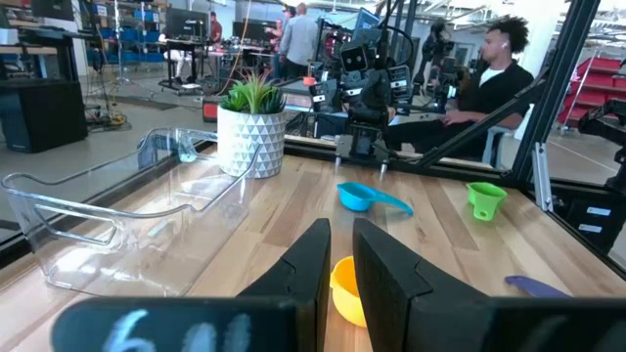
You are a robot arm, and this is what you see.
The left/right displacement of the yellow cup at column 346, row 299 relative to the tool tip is 2 cm right.
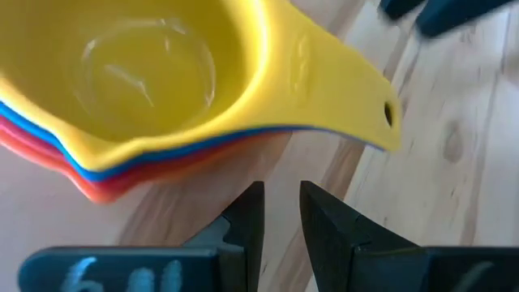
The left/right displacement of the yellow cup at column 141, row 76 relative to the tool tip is 6 cm left.
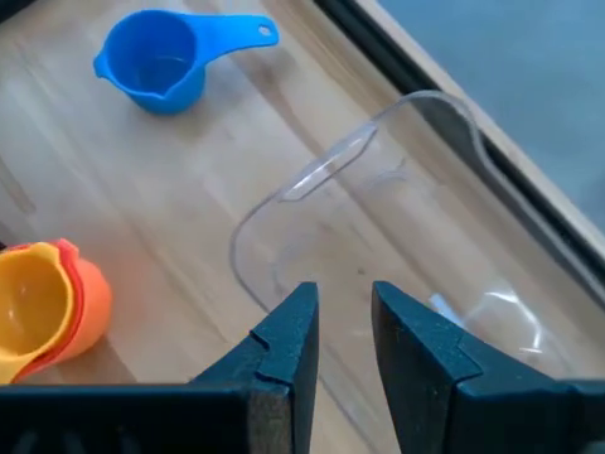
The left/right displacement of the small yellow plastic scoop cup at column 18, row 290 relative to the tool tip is 22 cm left.
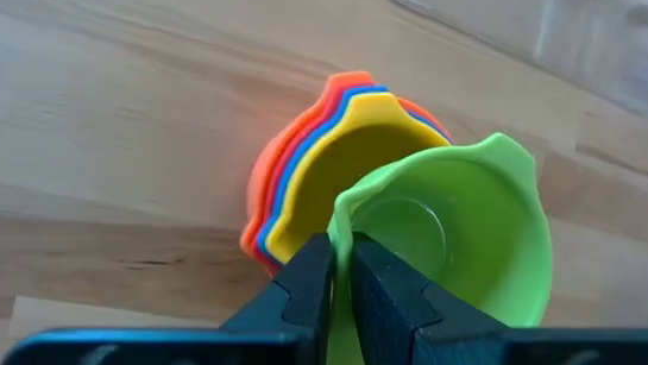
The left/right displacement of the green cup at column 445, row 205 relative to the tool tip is 3 cm right.
